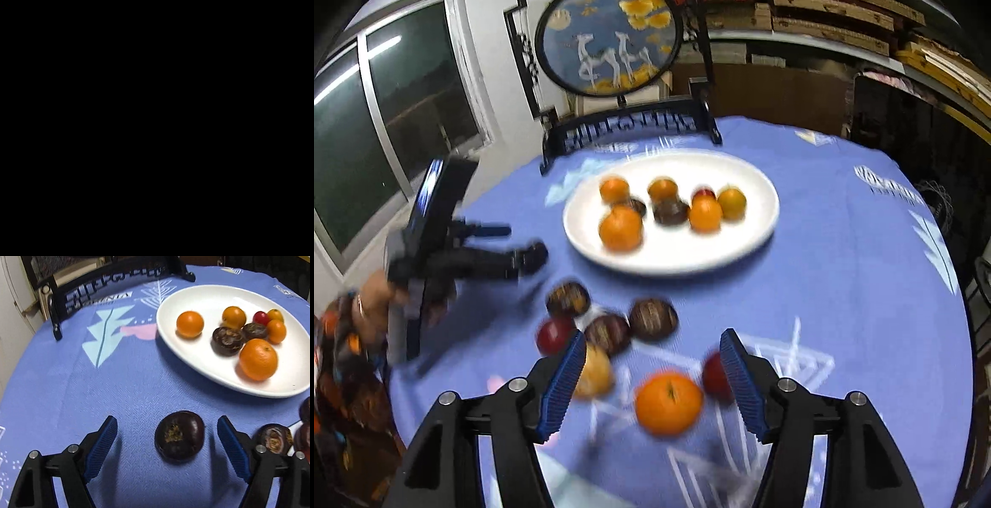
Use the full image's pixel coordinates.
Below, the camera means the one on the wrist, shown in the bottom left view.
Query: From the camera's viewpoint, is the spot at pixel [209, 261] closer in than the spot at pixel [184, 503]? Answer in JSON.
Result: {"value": false}
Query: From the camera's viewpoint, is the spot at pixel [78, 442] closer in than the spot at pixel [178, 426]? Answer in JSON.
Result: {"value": false}
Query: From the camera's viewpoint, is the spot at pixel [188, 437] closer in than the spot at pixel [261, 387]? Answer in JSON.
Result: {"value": true}
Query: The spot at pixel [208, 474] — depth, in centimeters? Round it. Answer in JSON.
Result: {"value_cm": 11}
